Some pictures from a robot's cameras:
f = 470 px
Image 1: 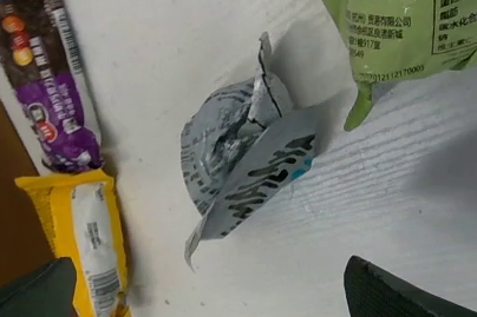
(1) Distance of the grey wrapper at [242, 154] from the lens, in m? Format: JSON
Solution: {"answer_m": 0.163}
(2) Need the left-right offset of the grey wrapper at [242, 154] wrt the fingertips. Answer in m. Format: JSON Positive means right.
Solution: {"right_m": 0.012}
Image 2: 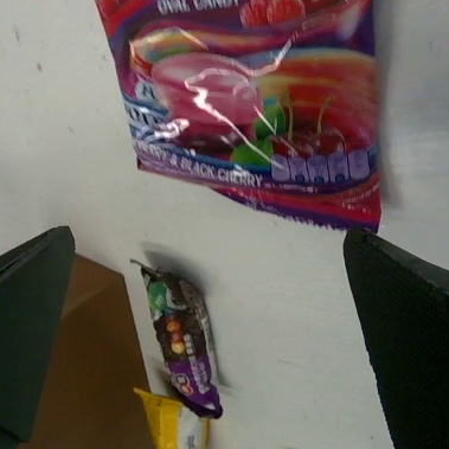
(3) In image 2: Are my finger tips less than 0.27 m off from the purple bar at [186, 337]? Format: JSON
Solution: {"answer": true}
